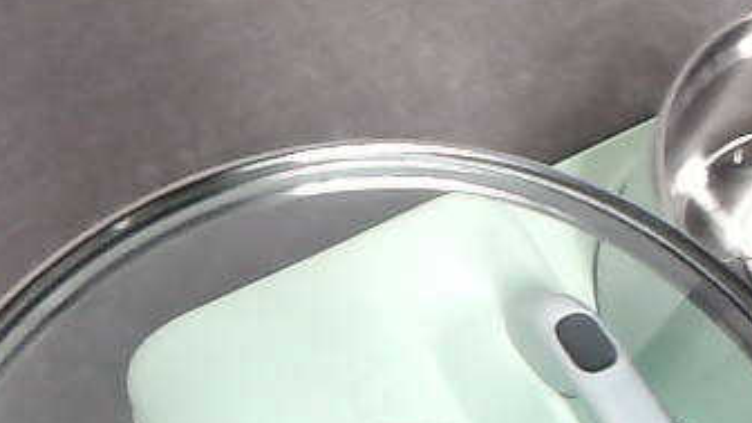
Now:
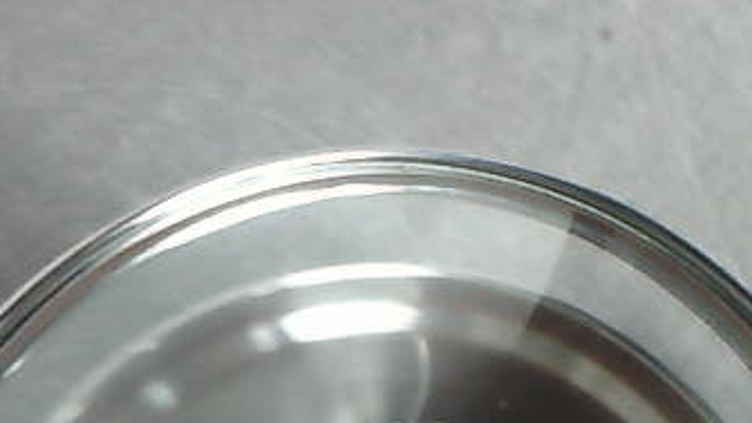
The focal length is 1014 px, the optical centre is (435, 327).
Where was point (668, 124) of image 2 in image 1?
out of view
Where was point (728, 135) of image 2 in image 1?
out of view
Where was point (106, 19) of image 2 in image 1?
out of view
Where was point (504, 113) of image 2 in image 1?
out of view
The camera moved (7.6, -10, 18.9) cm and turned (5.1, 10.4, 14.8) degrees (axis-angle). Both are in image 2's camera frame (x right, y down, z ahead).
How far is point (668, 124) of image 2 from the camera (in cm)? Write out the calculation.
Same point in image 1: out of view, so can't triangulate
Depth by eye ≈ 43.7 cm
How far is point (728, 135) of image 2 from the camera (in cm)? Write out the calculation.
Same point in image 1: out of view, so can't triangulate
Depth by eye ≈ 43.9 cm
